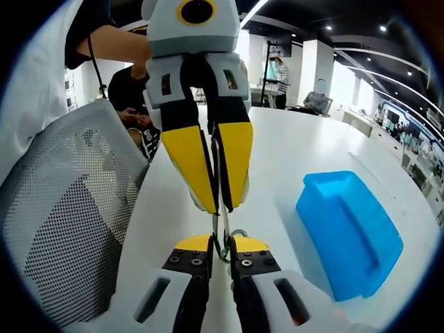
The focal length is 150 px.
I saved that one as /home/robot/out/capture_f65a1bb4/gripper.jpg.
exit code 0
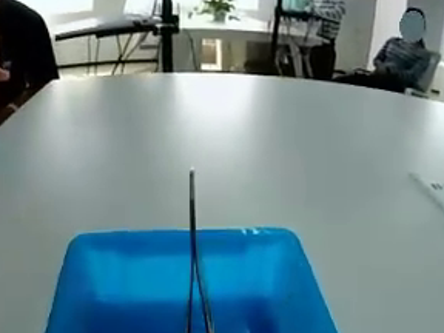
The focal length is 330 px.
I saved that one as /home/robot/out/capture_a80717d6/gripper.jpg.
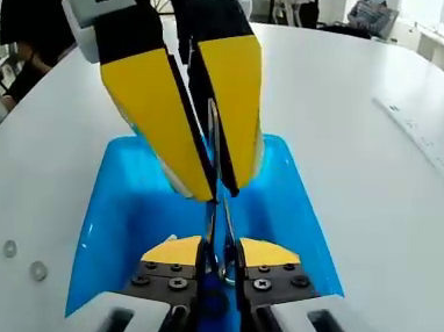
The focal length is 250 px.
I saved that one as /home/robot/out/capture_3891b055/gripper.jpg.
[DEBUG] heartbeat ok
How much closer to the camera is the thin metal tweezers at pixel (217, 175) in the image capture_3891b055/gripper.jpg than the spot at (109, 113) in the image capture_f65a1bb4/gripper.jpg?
10.4 cm
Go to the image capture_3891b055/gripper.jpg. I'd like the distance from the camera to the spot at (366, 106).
32.1 cm
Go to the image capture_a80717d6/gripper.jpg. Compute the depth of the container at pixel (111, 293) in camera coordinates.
17.1 cm
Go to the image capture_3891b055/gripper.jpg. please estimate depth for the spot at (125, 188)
17.1 cm
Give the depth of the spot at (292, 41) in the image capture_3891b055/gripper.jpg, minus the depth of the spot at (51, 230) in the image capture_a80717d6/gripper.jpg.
30.1 cm
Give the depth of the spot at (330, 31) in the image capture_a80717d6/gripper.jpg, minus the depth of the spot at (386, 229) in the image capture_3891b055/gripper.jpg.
205.4 cm
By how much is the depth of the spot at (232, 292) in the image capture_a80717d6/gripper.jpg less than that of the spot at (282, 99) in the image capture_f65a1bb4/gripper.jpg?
199.6 cm
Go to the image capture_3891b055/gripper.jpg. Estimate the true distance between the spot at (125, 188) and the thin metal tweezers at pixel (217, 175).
12.0 cm
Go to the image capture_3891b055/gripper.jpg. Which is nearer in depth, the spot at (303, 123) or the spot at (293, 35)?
The spot at (303, 123)
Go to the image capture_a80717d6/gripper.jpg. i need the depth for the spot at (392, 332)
17.1 cm
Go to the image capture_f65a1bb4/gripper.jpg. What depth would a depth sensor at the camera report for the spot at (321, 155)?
31.6 cm
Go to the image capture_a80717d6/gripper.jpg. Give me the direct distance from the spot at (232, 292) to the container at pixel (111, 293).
7.2 cm
